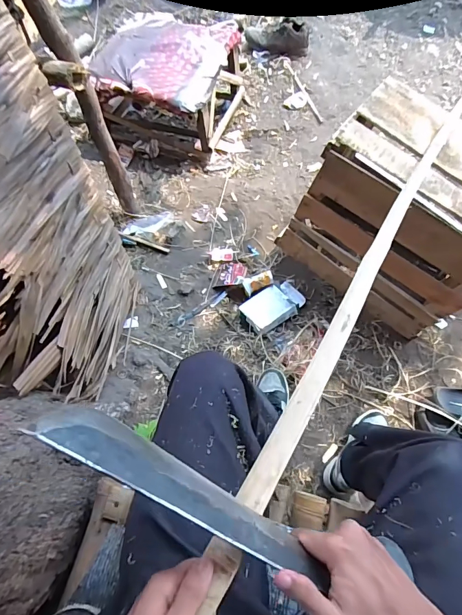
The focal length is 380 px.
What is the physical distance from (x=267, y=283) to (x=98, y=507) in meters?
0.78

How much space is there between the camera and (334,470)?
0.91 meters

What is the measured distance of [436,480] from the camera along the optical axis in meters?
0.47

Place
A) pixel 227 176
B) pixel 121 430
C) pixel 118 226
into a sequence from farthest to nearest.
pixel 227 176, pixel 118 226, pixel 121 430

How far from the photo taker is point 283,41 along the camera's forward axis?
1589mm

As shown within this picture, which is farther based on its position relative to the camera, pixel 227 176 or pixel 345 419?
pixel 227 176

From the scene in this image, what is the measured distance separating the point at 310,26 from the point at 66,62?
1344mm

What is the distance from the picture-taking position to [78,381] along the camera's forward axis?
820 millimetres

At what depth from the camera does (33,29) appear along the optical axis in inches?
32.13

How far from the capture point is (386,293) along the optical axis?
1068mm

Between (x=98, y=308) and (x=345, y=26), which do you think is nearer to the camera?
(x=98, y=308)

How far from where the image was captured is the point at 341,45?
1.67 m

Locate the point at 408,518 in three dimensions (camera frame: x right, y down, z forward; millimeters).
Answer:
(214, 254, 461)

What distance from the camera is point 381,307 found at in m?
1.14

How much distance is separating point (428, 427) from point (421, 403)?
65 millimetres

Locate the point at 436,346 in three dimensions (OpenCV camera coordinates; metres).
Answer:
(0.610, 0.116, 1.139)

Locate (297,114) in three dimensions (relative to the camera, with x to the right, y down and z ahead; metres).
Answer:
(0.265, -0.773, 1.531)

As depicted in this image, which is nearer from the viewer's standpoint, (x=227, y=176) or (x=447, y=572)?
(x=447, y=572)

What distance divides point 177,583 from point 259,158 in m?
1.40

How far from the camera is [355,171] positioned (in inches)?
33.14

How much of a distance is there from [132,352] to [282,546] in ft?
2.47

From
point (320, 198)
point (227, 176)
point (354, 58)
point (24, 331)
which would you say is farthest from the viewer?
point (354, 58)

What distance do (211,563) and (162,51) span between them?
144.3 cm
